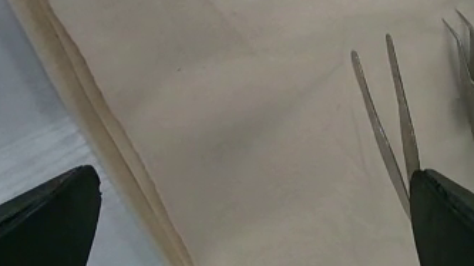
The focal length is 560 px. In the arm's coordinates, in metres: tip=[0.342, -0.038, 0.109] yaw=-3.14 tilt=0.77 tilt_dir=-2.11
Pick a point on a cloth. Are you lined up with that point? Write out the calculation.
Cloth: pixel (194, 20)
Going straight down, the gripper lands at: (164, 106)
Offset right in the image ≈ 0.014 m
Offset up in the image ≈ 0.035 m
Image right, in the arm's axes = (cos(yaw), sin(yaw)) = (cos(-3.14), sin(-3.14)) = (-1.000, -0.002)
Image up, in the arm's axes = (-sin(yaw), cos(yaw)) = (0.002, -1.000)
Move = offset right × image right + offset up × image up = 0.014 × (-1.000, -0.002) + 0.035 × (0.002, -1.000) = (-0.014, -0.035) m
New position = tip + move = (0.342, -0.038) + (-0.014, -0.035) = (0.328, -0.073) m
Distance to move = √((-0.014)² + (-0.035)²) = 0.038 m
Lined up (within 0.02 m)? 0.038 ≥ 0.02, so no
